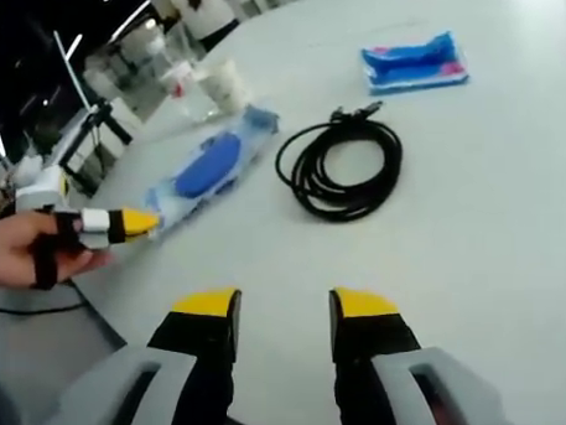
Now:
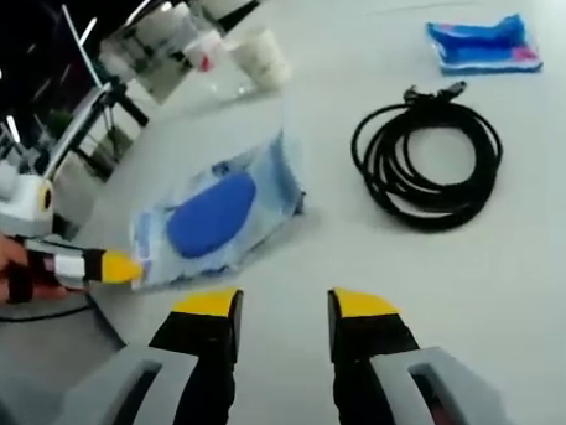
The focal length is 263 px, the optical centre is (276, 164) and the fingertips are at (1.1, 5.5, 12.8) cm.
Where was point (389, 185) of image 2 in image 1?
[311, 189]
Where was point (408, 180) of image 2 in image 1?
[321, 184]
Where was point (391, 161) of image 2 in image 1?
[313, 171]
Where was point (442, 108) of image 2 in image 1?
[359, 125]
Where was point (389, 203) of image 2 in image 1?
[309, 204]
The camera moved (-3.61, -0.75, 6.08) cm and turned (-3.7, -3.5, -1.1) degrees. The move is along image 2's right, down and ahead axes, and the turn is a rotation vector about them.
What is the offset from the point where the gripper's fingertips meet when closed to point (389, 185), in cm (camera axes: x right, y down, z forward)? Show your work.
Same point in image 1: (311, 189)
Lens distortion: too large to triangulate
Depth by eye ≈ 17.0 cm
Right of the camera ≈ 7.8 cm
Down from the camera ≈ 1.4 cm
From the fingertips = (right, down, depth) − fingertips = (7.8, 1.4, 17.0) − (1.1, 5.5, 12.8) = (6.7, -4.1, 4.2) cm
Is that point where the fingertips would close? no
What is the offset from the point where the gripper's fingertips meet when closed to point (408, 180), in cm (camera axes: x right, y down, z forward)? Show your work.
Same point in image 1: (321, 184)
Lens distortion: too large to triangulate
Depth by eye ≈ 16.2 cm
Right of the camera ≈ 8.9 cm
Down from the camera ≈ 1.1 cm
From the fingertips = (right, down, depth) − fingertips = (8.9, 1.1, 16.2) − (1.1, 5.5, 12.8) = (7.8, -4.4, 3.4) cm
Is that point where the fingertips would close? no
